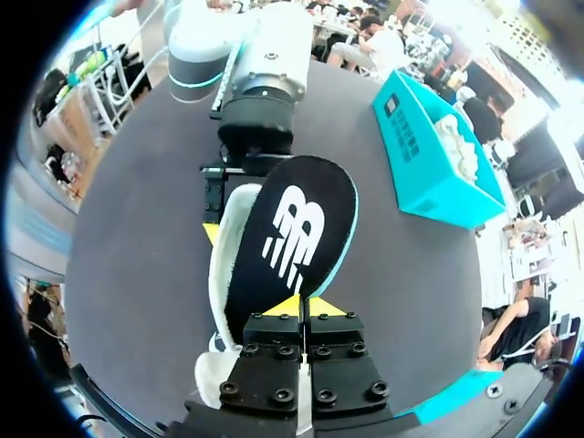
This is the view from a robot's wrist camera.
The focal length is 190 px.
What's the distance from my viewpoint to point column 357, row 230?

298 mm

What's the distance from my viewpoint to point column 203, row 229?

239 mm

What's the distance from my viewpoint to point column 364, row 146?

376 mm

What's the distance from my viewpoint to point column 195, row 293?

208 mm

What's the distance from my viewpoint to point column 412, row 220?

339 mm

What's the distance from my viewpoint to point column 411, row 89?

390 mm

